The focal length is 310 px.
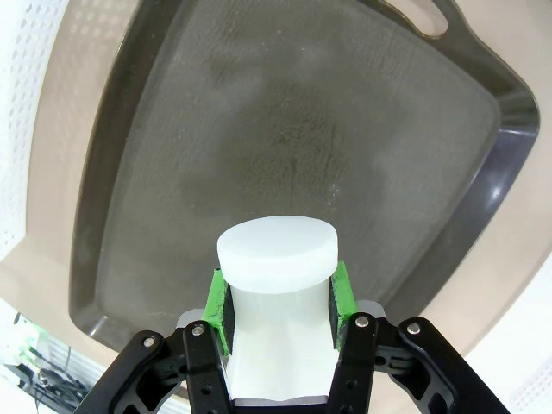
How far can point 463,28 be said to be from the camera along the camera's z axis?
5.51 inches

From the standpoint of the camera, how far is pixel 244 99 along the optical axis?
19.5 centimetres

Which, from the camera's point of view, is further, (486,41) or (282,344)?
(486,41)

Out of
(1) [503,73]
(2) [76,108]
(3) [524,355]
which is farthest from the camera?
(3) [524,355]

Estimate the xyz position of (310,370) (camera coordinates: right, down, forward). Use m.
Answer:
(0.015, 0.069, 0.127)

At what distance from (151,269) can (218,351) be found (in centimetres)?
18.6

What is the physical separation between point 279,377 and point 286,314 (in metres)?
0.033

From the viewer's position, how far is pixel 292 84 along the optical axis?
189mm

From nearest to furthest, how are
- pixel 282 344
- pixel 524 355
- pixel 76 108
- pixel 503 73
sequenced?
pixel 282 344, pixel 503 73, pixel 76 108, pixel 524 355

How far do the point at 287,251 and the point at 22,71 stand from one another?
234 mm

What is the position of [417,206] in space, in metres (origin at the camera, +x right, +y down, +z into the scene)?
(0.105, -0.006, 0.218)

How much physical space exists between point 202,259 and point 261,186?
8.0cm

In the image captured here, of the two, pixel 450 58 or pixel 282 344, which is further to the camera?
pixel 450 58

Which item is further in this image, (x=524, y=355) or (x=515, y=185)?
(x=524, y=355)

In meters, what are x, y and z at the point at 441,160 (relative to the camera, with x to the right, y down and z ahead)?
(0.118, -0.039, 0.202)

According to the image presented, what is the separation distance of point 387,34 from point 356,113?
5.9cm

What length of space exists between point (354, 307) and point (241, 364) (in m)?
0.058

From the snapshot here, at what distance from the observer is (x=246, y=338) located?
128 mm

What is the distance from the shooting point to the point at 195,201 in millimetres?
228

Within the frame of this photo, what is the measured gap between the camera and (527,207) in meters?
0.216

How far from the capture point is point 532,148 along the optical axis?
195 millimetres

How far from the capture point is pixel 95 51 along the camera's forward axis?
0.186 m

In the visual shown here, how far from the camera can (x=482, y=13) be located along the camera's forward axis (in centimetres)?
15.8
